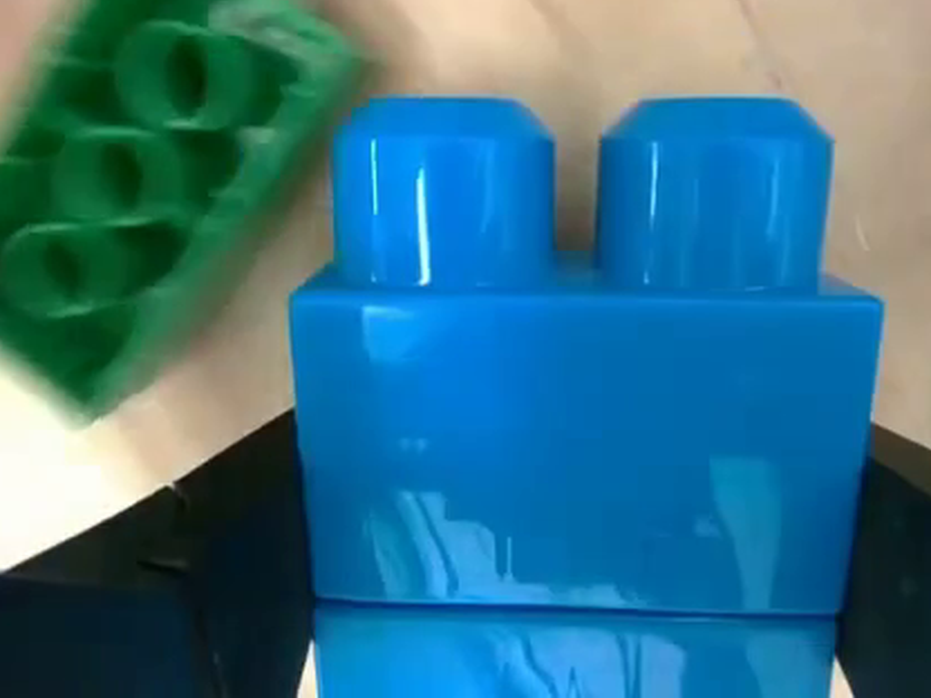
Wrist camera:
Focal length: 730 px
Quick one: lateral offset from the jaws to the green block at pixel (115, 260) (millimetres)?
63 millimetres to the left
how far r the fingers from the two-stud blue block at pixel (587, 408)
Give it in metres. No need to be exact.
0.03 metres
